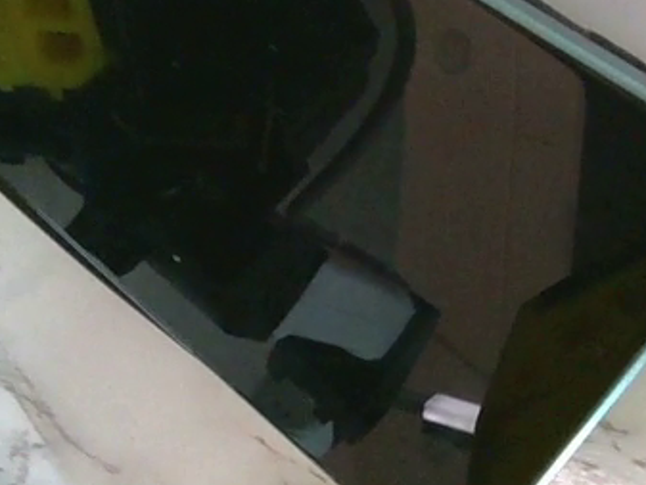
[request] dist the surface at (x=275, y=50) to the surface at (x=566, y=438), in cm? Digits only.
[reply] 6.7
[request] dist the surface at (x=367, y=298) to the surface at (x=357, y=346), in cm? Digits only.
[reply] 0.8
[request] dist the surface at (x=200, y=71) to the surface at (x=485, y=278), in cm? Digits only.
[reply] 5.3
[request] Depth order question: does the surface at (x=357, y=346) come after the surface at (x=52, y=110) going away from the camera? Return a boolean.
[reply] false
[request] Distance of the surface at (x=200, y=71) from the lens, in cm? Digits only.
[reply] 11.8
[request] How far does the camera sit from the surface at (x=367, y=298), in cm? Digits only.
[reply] 11.1
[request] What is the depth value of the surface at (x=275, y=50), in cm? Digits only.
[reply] 10.9
